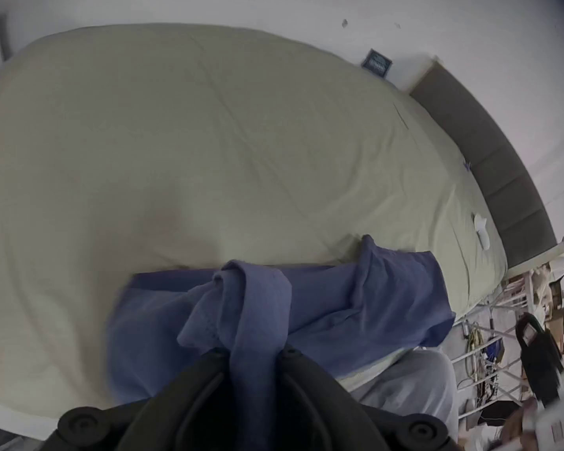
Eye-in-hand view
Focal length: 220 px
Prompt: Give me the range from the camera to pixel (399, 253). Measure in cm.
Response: I'd say 30.2 cm.

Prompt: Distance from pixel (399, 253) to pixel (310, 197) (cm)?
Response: Roughly 15.7 cm.

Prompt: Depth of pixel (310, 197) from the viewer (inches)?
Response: About 12.8 in from the camera.

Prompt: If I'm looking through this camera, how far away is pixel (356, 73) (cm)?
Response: I'd say 80.6 cm.

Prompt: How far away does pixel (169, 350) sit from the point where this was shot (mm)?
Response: It's 130 mm away.

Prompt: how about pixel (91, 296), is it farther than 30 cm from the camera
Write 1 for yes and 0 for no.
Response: 0

